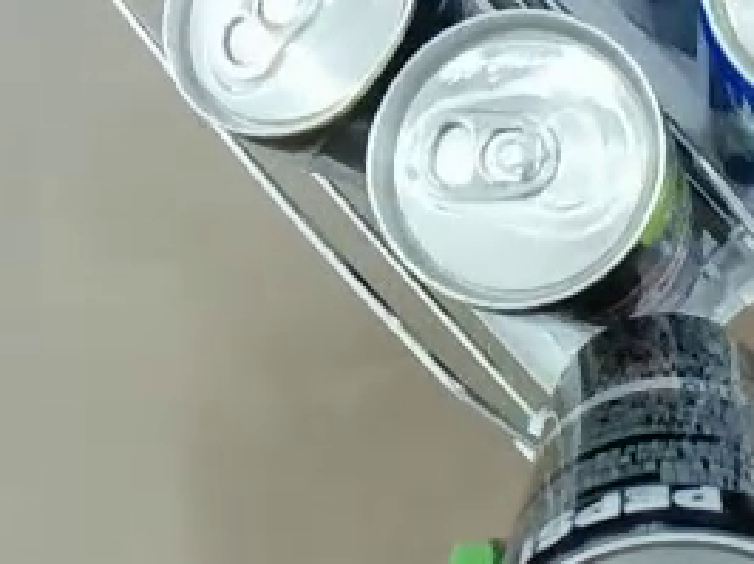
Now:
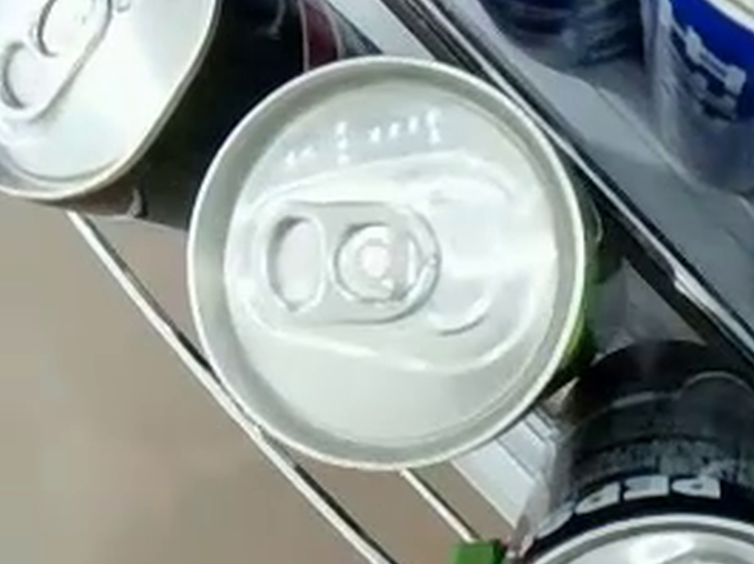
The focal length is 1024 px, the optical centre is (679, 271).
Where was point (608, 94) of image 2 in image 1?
out of view
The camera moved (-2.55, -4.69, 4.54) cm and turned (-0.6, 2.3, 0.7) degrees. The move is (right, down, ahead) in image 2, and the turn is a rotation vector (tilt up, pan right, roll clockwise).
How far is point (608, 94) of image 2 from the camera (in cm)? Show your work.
In image 1: out of view, so can't triangulate
Depth ≈ 24.5 cm
